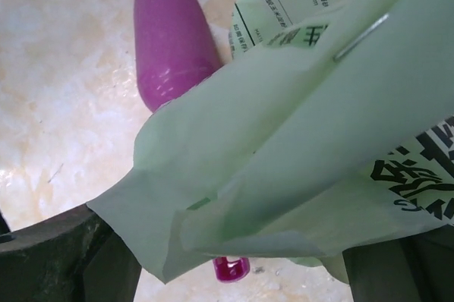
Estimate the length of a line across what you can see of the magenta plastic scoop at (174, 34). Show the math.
Physical span ≈ 5.4 cm
Endpoints: (136, 49), (206, 23)
Apparent span = √((206 - 136)² + (49 - 23)²) = 75 px
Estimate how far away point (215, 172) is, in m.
0.10
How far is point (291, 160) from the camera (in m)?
0.08
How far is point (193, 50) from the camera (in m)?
0.22
